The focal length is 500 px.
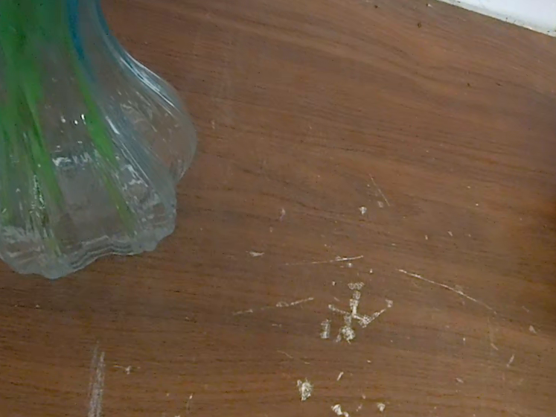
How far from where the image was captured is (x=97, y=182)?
234 mm

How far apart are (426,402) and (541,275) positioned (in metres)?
0.125

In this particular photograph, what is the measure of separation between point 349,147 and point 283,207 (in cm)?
6.5

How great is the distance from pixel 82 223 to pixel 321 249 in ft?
0.434

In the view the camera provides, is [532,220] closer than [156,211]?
No

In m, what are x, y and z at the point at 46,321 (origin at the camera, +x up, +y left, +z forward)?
(-0.056, 0.114, 0.275)

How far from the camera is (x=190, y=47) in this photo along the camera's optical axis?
369mm

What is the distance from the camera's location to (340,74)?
37.7cm

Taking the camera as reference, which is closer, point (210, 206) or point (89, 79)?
point (89, 79)

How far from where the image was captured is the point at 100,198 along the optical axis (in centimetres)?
23.8

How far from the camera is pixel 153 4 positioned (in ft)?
1.252

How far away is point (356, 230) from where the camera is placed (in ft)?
1.048

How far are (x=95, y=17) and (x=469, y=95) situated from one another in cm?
28.1

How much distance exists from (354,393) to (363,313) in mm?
46

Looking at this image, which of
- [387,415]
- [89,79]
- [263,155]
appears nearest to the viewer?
[89,79]

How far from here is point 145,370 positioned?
0.879ft

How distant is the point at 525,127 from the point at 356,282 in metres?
0.196

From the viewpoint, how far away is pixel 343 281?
0.993 ft

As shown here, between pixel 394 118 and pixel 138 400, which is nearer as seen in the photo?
pixel 138 400

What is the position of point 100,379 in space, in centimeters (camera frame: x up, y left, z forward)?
(-8.3, 8.7, 26.4)

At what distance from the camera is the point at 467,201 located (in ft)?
1.119

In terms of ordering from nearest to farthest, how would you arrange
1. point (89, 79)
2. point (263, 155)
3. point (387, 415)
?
point (89, 79) < point (387, 415) < point (263, 155)

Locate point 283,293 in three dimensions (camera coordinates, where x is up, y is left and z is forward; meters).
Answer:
(-0.048, -0.005, 0.295)
